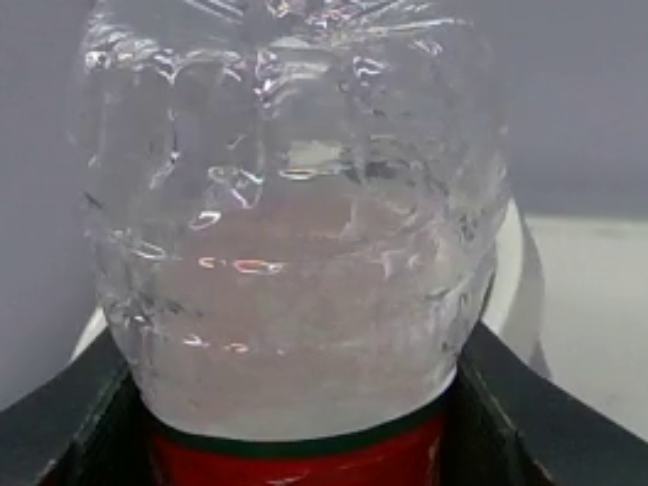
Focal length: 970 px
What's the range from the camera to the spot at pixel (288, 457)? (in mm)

The camera is 104mm from the spot at pixel (288, 457).

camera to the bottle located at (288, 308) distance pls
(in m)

Approximately 0.105m.

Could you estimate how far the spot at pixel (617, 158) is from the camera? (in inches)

32.4in or so.

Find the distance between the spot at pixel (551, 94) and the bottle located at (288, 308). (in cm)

Looks like 74.1cm.

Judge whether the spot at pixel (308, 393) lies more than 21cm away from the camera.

Nope

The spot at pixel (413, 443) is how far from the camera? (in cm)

11.1cm.

